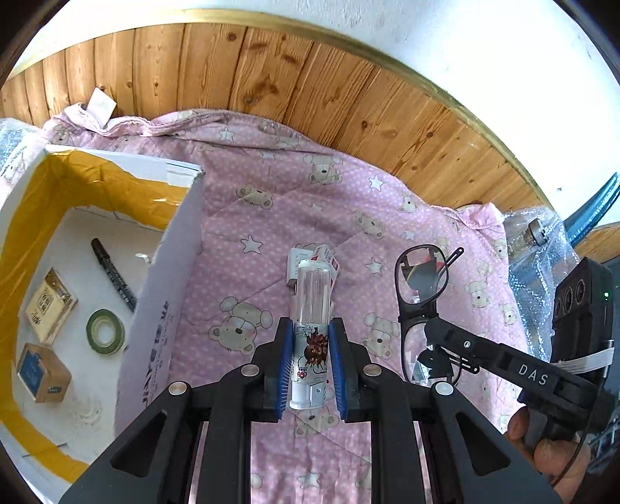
[request] Along the viewing direction, how far away is the point at (305,378) (millimeters)? Return JSON.
[reply] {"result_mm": 112}
[request] Looking at this photo, is the point at (133,291) farther from the camera than the point at (182,142)? Return JSON.
[reply] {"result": false}
[request] Estimate depth: the point at (251,64). I need it in millimeters. Return JSON.
[reply] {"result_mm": 241}
[request] Compute the depth of the point at (296,175) in camera coordinates. I need it in millimeters. Return JSON.
[reply] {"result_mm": 343}
